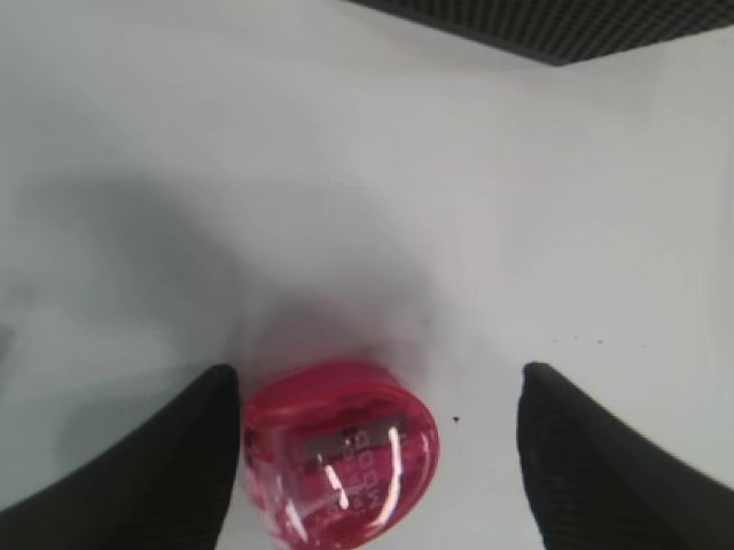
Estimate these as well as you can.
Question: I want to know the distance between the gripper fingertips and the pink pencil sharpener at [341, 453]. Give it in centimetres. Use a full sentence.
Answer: The pink pencil sharpener at [341, 453] sits 1.2 cm from the gripper's fingertips.

